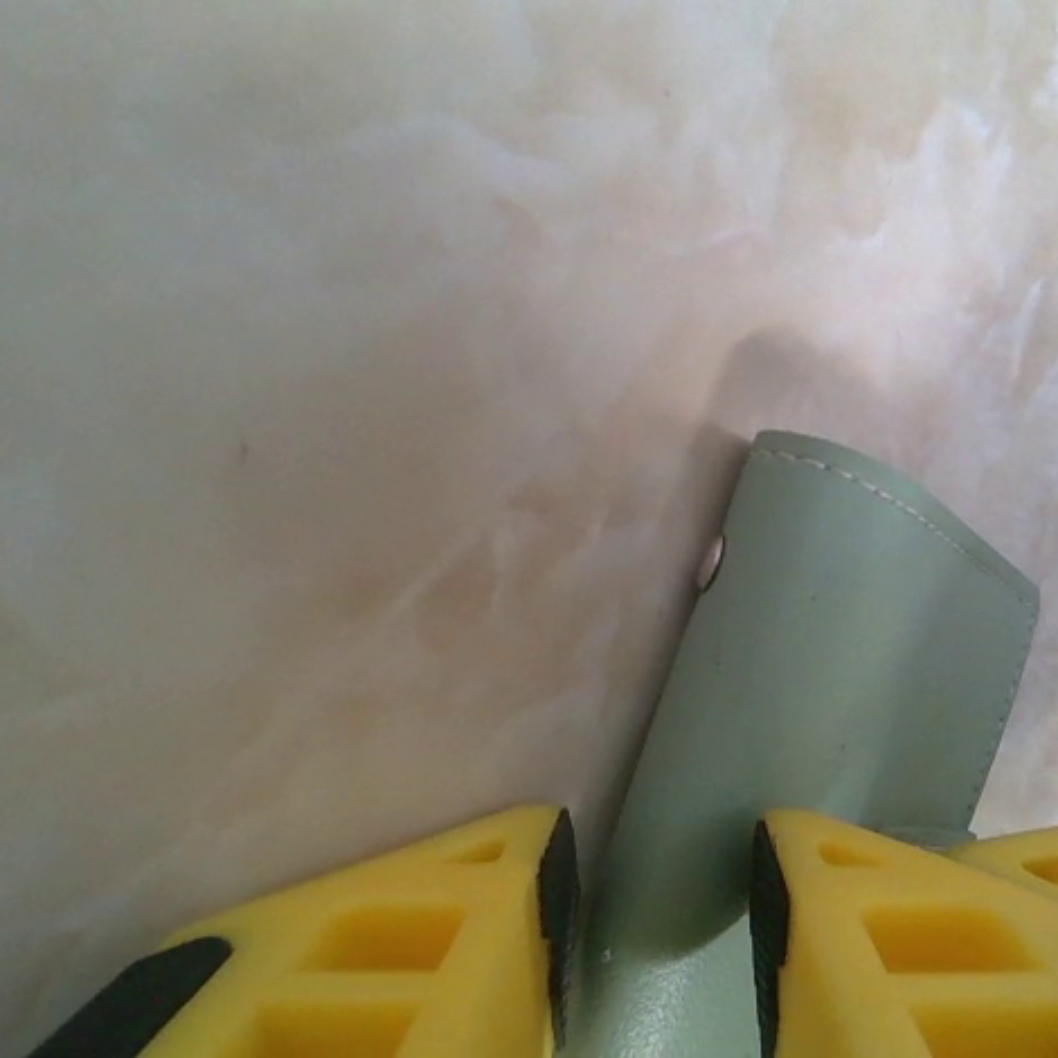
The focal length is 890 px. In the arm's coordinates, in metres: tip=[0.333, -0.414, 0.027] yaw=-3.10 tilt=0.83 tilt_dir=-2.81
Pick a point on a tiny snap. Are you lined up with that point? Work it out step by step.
Tiny snap: at (712, 566)
Spot straight below the gripper: (663, 848)
Error right in the picture ~ 0.012 m
Error up in the picture ~ 0.028 m
Picture right, in the arm's axes = (cos(yaw), sin(yaw)) = (cos(-3.10), sin(-3.10)) = (-0.999, -0.042)
Picture up, in the arm's axes = (-sin(yaw), cos(yaw)) = (0.042, -0.999)
Move = error right * picture right + error up * picture up = 0.012 * (-0.999, -0.042) + 0.028 * (0.042, -0.999) = (-0.011, -0.028) m
Target = tip + move = (0.333, -0.414) + (-0.011, -0.028) = (0.322, -0.442) m
Distance to move = sqrt((-0.011)**2 + (-0.028)**2) = 0.030 m
Lined up (within 0.02 m)? 0.030 >= 0.02, so no
